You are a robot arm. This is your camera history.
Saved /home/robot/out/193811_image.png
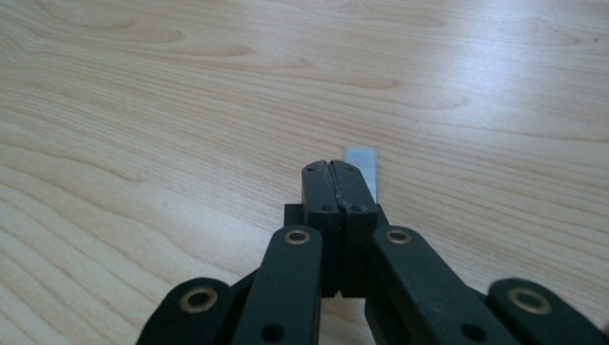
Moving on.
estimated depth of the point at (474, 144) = 13.2 centimetres.
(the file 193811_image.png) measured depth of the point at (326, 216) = 7.8 centimetres.
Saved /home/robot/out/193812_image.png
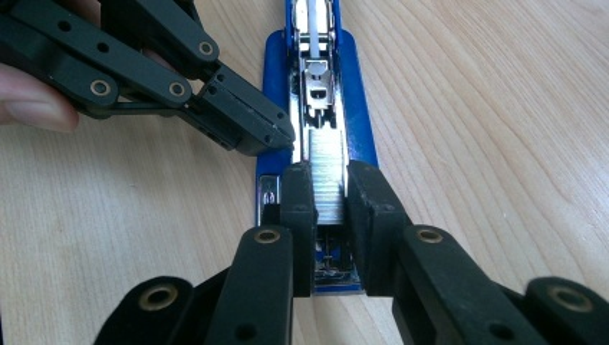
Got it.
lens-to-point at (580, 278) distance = 14.0 centimetres.
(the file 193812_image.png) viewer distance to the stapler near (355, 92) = 15.5 centimetres.
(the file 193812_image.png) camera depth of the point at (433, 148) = 15.9 centimetres.
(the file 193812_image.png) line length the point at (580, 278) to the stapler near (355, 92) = 13.3 centimetres.
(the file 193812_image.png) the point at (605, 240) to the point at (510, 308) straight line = 14.6 centimetres.
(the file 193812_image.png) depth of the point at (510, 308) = 4.9 centimetres.
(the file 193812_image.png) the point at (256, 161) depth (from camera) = 15.4 centimetres.
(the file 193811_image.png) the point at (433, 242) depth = 11.1 centimetres.
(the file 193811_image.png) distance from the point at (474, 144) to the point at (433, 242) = 5.0 centimetres.
